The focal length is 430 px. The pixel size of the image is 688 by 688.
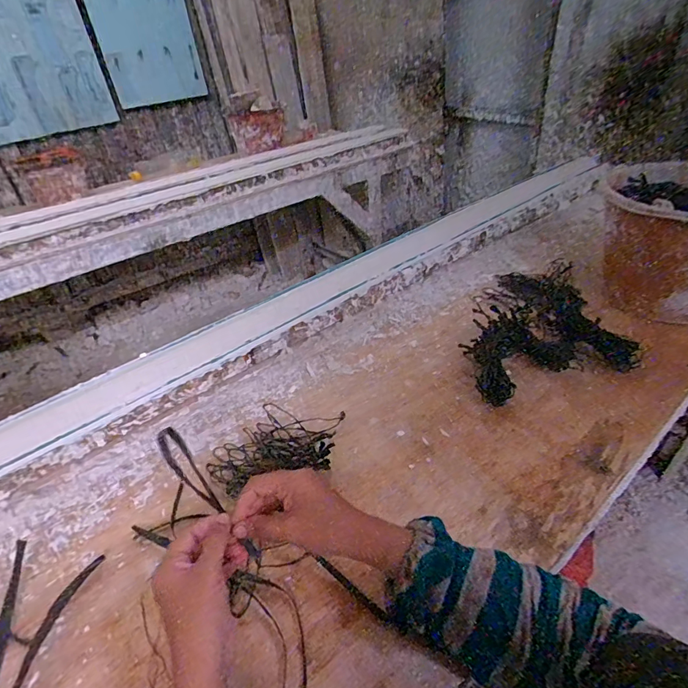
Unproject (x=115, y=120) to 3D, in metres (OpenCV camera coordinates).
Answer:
(-1.056, -1.030, 2.004)

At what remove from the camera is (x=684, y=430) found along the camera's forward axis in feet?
4.348

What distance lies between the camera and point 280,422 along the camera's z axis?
0.600 meters

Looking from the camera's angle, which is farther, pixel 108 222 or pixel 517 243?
pixel 108 222

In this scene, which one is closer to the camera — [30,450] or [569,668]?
[569,668]

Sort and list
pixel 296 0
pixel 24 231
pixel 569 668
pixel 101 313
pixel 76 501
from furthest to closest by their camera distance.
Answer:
pixel 101 313
pixel 296 0
pixel 24 231
pixel 76 501
pixel 569 668

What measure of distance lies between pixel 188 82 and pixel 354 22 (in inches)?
33.41

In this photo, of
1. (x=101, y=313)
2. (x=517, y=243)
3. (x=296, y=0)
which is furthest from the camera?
(x=101, y=313)

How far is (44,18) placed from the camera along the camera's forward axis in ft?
5.643

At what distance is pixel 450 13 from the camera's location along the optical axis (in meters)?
1.650

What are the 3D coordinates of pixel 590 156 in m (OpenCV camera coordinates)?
(0.688, -0.525, 1.213)

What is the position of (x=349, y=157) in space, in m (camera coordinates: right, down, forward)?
(0.023, -0.745, 1.739)

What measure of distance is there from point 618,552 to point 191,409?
4.160 feet

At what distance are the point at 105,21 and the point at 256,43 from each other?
63.2cm

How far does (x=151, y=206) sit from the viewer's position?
1367mm

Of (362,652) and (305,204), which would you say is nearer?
(362,652)

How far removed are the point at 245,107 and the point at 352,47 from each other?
2.582 ft

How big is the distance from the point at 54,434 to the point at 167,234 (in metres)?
0.976

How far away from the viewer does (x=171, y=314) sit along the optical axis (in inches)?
96.67

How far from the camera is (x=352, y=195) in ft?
5.914

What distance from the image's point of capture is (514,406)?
601 millimetres

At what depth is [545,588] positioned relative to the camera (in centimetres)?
36.3

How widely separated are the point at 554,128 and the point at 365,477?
4.731 ft
